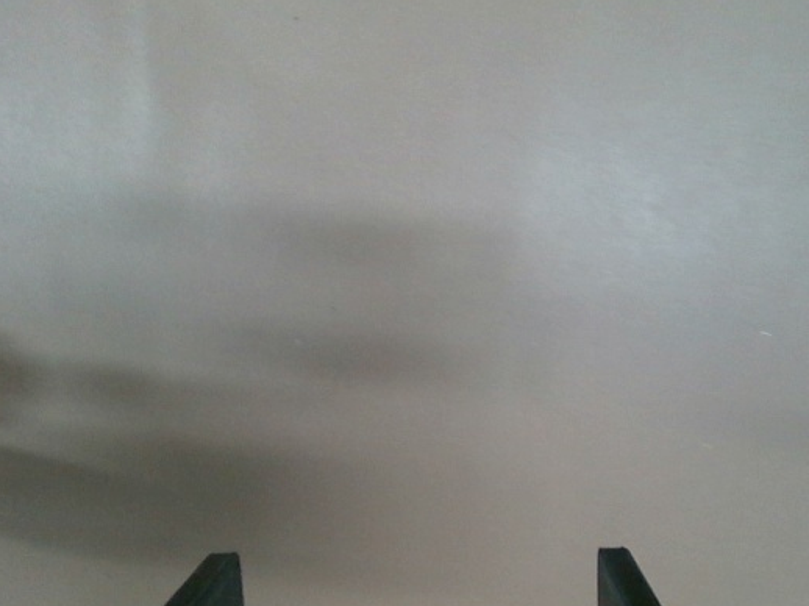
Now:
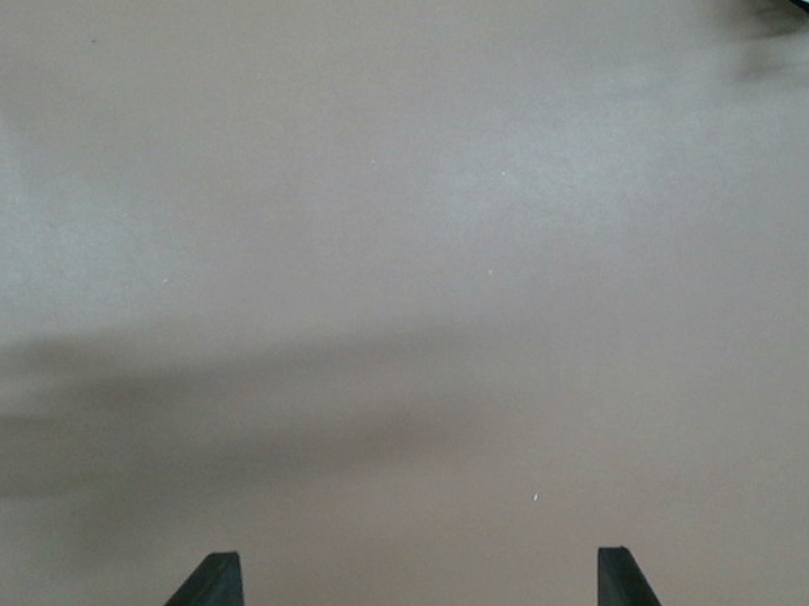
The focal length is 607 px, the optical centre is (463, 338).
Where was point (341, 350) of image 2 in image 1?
[491, 487]
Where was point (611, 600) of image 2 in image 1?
on the gripper
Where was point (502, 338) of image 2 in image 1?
[694, 527]
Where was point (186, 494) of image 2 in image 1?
[249, 595]
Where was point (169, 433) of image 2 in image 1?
[249, 522]
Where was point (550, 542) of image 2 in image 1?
out of view
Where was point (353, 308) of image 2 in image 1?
[523, 443]
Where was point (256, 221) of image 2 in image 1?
[435, 304]
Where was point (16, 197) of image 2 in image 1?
[136, 189]
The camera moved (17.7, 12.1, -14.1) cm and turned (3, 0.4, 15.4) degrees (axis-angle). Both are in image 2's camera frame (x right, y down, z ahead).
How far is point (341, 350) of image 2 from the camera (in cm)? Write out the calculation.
Match in image 1: (491, 487)
Lens distortion: small
Without the rotation = (491, 487) rotated by (-3, -0.4, -15.4) degrees = (531, 508)
Shift in x = 531 - 341 = 190 px
Pixels from centre = 531 - 463 = 68 px
Depth = (focal length · move right - pixels from centre · move ahead) / shift = (607 · 17.7 - 68 · (-14.1)) / 190 = (10743.9 - (-958.8)) / 190 = 11702.7 / 190 = 61.6 cm
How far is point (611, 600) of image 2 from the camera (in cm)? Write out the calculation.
Match in image 1: it moves with the camera, so can't triangulate
Estimated depth ≈ 13.6 cm
